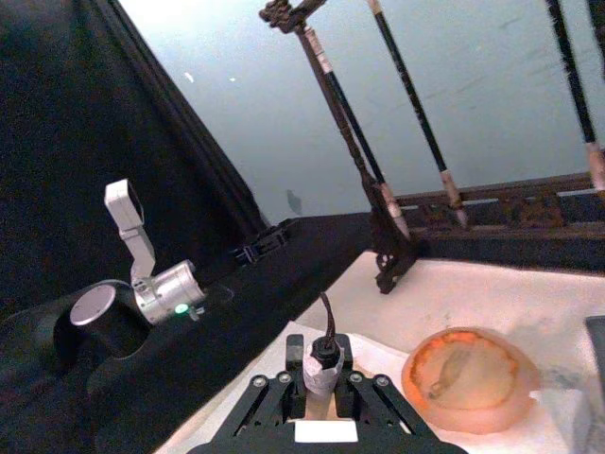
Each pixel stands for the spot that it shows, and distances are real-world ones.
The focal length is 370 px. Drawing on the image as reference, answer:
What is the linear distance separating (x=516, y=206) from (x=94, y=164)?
3.098 feet

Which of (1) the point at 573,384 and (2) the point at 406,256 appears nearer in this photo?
(1) the point at 573,384

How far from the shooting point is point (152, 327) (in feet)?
1.561

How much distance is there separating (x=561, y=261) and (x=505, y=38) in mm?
253

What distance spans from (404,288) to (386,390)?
35.2 centimetres

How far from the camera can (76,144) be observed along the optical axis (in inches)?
36.03

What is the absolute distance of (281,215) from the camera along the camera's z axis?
1.069m

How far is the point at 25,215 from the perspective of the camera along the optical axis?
0.847 m

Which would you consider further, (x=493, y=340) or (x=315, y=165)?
(x=315, y=165)

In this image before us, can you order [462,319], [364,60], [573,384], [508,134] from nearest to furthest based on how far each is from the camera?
[573,384] < [462,319] < [508,134] < [364,60]

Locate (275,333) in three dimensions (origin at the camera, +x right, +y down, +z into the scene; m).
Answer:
(-0.036, 0.153, 0.537)

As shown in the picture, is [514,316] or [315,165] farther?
[315,165]

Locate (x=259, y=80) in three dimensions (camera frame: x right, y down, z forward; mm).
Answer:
(-85, -306, 775)

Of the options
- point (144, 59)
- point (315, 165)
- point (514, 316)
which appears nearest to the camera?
point (514, 316)

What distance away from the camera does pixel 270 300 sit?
2.090 ft

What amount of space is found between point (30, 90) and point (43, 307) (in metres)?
0.658

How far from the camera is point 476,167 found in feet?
1.757

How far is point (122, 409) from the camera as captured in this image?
57.7 centimetres

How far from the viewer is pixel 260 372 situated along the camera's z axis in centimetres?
47.0

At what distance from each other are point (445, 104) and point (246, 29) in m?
0.419

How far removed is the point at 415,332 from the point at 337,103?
264 millimetres

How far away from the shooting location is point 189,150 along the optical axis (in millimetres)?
1063

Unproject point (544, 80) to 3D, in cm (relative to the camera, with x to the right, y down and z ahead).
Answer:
(27.3, -16.4, 41.1)
